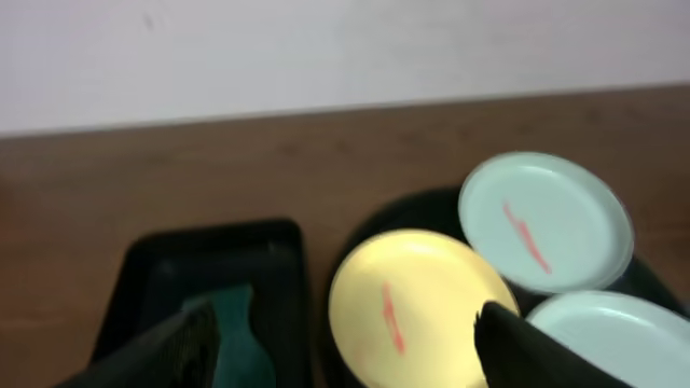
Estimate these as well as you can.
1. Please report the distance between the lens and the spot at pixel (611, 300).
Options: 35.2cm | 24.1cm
35.2cm
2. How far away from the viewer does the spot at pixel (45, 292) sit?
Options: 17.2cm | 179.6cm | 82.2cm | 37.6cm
37.6cm
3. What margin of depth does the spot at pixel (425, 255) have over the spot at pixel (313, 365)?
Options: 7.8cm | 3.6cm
7.8cm
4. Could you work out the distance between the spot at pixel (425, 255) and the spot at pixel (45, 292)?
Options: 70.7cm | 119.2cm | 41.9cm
41.9cm
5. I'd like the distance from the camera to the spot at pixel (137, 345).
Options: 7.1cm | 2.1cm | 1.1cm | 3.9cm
7.1cm
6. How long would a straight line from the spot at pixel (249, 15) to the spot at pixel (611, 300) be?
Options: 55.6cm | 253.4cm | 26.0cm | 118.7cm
55.6cm
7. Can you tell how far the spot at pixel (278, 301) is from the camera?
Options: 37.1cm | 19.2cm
37.1cm
